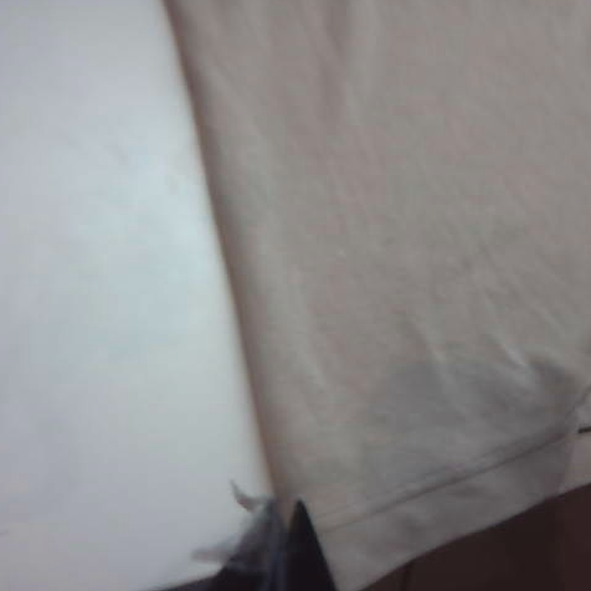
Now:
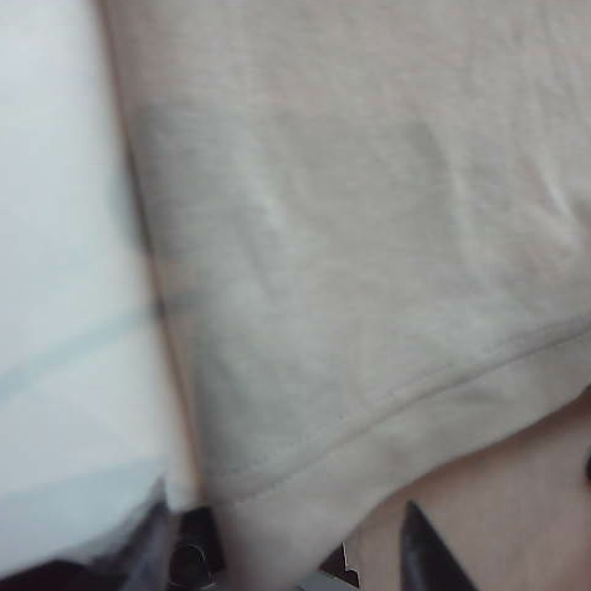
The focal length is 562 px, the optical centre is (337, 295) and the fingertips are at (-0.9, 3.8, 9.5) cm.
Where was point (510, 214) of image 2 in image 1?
[480, 370]
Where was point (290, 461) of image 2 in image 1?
[339, 519]
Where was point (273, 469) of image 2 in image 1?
[328, 524]
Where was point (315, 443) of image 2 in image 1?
[354, 511]
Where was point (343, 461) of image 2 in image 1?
[374, 526]
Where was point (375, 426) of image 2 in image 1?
[395, 506]
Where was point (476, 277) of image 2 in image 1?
[459, 411]
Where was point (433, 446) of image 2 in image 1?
[442, 525]
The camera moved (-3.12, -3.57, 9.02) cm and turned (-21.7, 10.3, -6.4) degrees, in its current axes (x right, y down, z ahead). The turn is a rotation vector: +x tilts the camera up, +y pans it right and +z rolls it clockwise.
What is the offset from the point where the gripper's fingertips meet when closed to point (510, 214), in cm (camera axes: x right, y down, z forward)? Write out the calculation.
Same point in image 1: (480, 370)
Lens distortion: small
Corrected for the turn = (480, 370) rotated by (21.7, -10.3, 6.4) degrees = (380, 165)
Parallax in x = 380 − 510 = -130 px
Pixels from centre = 380 − 337 = 43 px
Depth = (focal length × move right − pixels from centre × move ahead) / parallax = (562 × (-3.12) − 43 × 9.02) / (-130) = (-1753.44 − 387.86) / (-130) = -2141.3 / (-130) = 16.5 cm
Right of the camera = (x − centre x) × depth / focal length = (510 − 337) × 16.5 / 562 = 5.1 cm
Down from the camera = (y − centre y) × depth / focal length = (214 − 295) × 16.5 / 562 = -2.4 cm
Offset = (right, down, depth) − fingertips = (5.1, -2.4, 16.5) − (-0.9, 3.8, 9.5) = (6.0, -6.2, 7.0) cm
Between the fingers? no
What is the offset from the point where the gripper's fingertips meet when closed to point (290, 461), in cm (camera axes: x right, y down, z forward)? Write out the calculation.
Same point in image 1: (339, 519)
Lens distortion: small
Corrected for the turn = (339, 519) rotated by (21.7, -10.3, 6.4) degrees = (227, 290)
Parallax in y = 290 − 461 = -171 px
Pixels from centre = 290 − 295 = -5 px
Depth = (focal length × move down − pixels from centre × move ahead) / parallax = (562 × (-3.57) − (-5) × 9.02) / (-171) = (-2006.34 − (-45.1)) / (-171) = -1961.24 / (-171) = 11.5 cm
Right of the camera = (x − centre x) × depth / focal length = (290 − 337) × 11.5 / 562 = -1.0 cm
Down from the camera = (y − centre y) × depth / focal length = (461 − 295) × 11.5 / 562 = 3.4 cm
Offset = (right, down, depth) − fingertips = (-1.0, 3.4, 11.5) − (-0.9, 3.8, 9.5) = (-0.1, -0.4, 2.0) cm
Between the fingers? no
